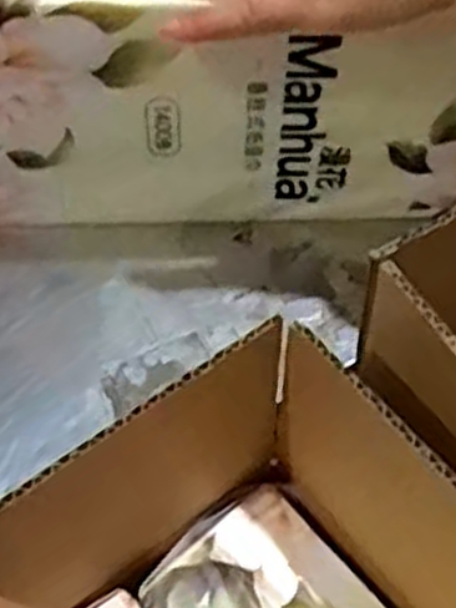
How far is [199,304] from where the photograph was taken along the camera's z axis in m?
0.507

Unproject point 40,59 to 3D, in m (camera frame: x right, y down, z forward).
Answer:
(-0.083, -0.108, 0.430)

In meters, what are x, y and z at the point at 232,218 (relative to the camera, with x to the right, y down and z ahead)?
(0.003, -0.047, 0.535)

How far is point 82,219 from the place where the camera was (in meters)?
0.532

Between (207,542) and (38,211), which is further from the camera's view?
(38,211)

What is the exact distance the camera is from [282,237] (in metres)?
0.554

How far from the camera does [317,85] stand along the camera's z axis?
0.447 metres

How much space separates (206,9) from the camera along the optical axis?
39.8cm

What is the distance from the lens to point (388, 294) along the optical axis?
16.40 inches

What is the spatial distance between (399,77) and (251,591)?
25.0cm

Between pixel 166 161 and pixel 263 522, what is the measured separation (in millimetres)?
187

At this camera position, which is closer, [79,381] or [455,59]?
[455,59]

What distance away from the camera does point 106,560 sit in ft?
1.452

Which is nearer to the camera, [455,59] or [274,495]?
[455,59]

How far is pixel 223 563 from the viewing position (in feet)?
1.535

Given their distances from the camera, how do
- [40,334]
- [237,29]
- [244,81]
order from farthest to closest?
1. [40,334]
2. [244,81]
3. [237,29]

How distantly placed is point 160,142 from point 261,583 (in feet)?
0.715

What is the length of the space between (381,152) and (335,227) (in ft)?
0.221

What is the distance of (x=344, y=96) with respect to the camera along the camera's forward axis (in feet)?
1.489

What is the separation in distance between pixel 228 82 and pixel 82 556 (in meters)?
0.222

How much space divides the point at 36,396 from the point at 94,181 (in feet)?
0.374

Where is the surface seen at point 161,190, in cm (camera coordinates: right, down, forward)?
(-3.5, -6.1, 51.4)

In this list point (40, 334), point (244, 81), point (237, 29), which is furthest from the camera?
point (40, 334)
